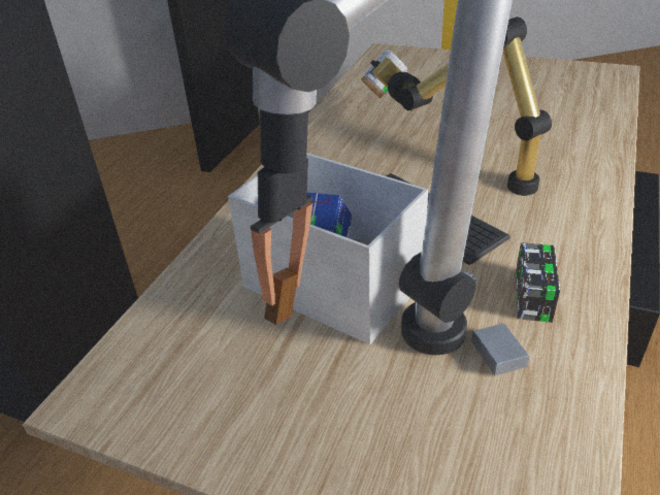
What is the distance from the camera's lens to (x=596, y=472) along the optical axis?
90.8 cm

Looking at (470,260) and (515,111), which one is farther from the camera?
(515,111)

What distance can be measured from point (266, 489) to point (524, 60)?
3.336 ft

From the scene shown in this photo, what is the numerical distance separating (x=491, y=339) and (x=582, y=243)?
389 mm

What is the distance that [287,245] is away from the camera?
1107mm

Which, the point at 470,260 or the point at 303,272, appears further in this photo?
the point at 470,260

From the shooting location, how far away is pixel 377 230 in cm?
123.6

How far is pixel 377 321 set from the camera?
1117mm

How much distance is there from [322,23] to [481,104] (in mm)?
341

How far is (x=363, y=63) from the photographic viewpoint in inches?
85.33

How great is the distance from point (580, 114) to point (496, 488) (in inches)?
48.63

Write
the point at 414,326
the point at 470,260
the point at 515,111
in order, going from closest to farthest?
the point at 414,326 < the point at 470,260 < the point at 515,111

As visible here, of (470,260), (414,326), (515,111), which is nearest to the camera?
(414,326)

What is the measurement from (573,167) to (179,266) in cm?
98.5

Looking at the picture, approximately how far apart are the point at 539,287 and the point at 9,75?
1.430 metres

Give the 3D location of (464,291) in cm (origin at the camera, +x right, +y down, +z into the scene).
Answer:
(22.3, 7.3, 104.0)

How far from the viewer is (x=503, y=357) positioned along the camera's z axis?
41.23 inches

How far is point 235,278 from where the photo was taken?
4.213ft

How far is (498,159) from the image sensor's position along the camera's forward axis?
1.613 metres

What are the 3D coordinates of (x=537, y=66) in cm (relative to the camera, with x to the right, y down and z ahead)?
(68.2, -59.4, 206.9)

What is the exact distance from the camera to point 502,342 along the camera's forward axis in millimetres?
1073

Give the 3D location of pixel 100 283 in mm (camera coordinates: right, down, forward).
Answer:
(-798, 124, 2146)

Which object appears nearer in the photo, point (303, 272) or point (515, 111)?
point (303, 272)
